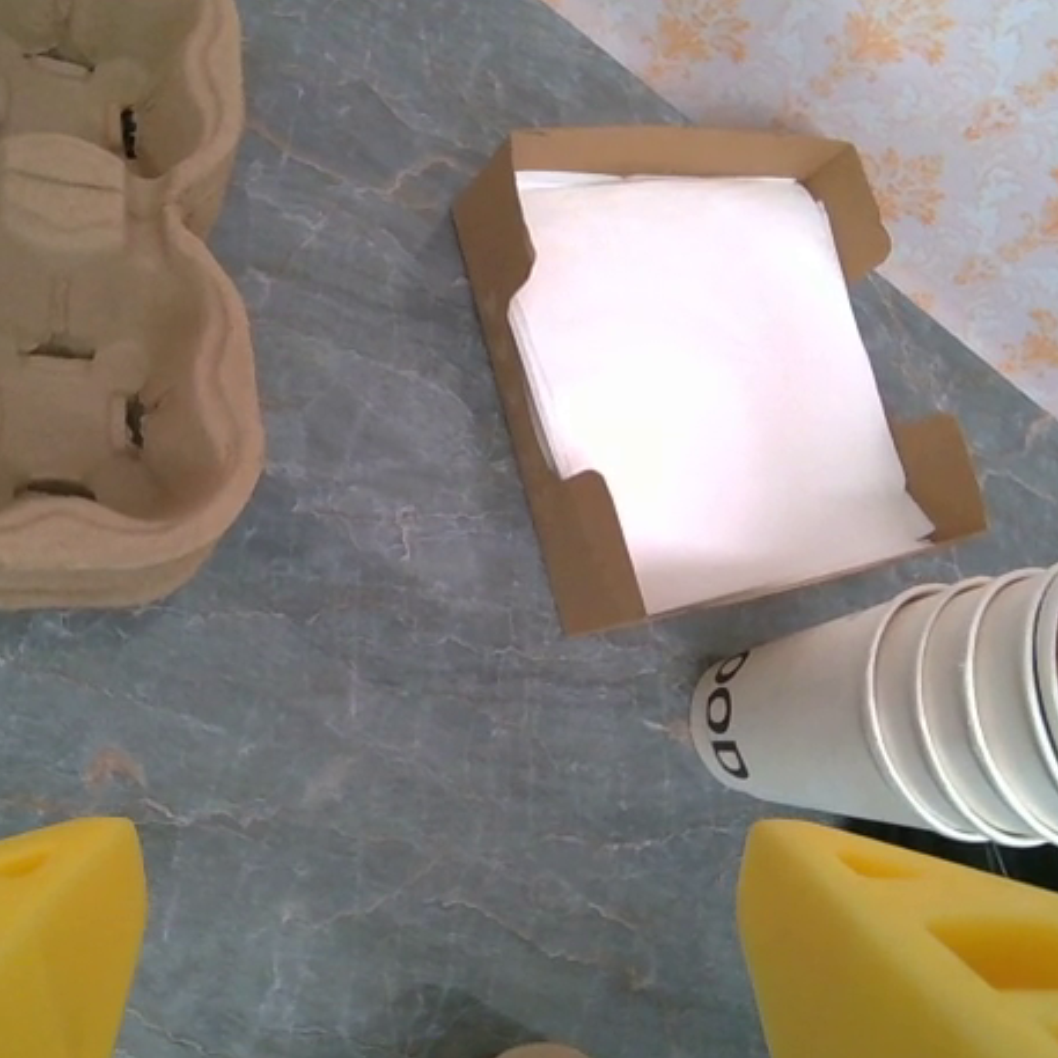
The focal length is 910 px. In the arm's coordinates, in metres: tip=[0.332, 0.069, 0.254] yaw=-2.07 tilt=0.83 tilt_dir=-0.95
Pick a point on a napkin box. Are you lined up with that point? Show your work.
Napkin box: pixel (596, 591)
Going straight down, the gripper lands at: (137, 808)
Error right in the picture: about 0.165 m
Error up in the picture: about 0.081 m
Picture right, in the arm's axes = (cos(yaw), sin(yaw)) = (cos(-2.07), sin(-2.07)) = (-0.479, -0.878)
Picture up, in the arm's axes = (-sin(yaw), cos(yaw)) = (0.878, -0.479)
Move = error right * picture right + error up * picture up = 0.165 * (-0.479, -0.878) + 0.081 * (0.878, -0.479) = (-0.008, -0.184) m
Target = tip + move = (0.332, 0.069) + (-0.008, -0.184) = (0.324, -0.115) m
Length of the move = sqrt((-0.008)^2 + (-0.184)^2) = 0.184 m
Lined up (within 0.02 m)? 0.184 >= 0.02, so no
